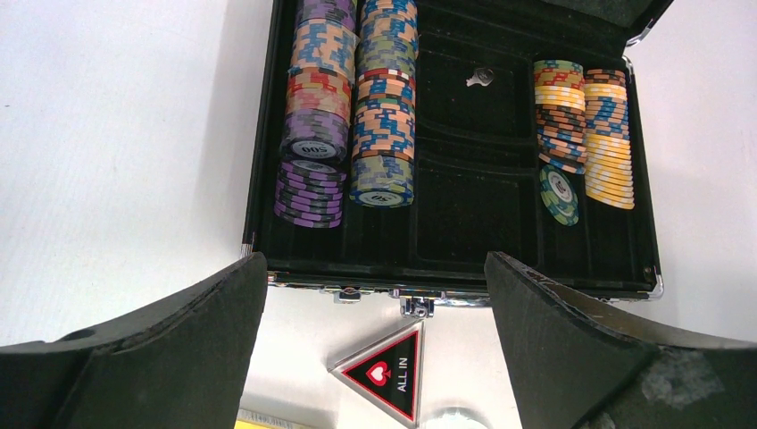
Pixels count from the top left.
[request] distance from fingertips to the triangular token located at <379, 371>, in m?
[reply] About 0.122 m.
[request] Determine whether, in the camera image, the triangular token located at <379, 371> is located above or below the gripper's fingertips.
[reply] Below.
